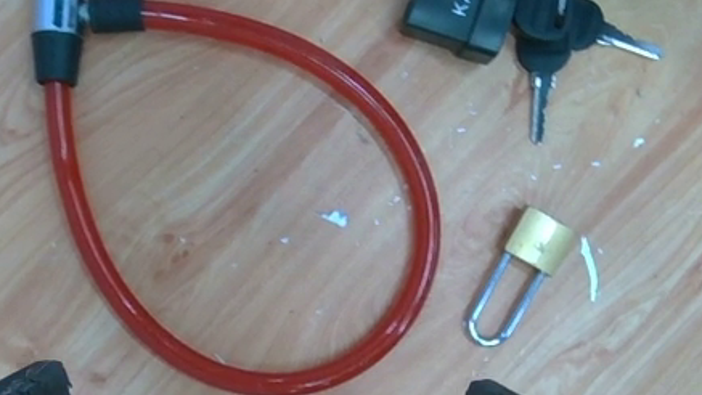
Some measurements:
Which edge of the photo, right or left, is the black lock nearer to?
=> right
If this photo were printed and then turned round through a half circle, which side would the padlock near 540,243 be on, right or left?
=> left
If you faced the camera, which of your ears, left or right, would be nearer to the key near 545,55?
=> left
Does a band rising from the image's bottom edge touch the padlock before it touches the black lock?
=> yes
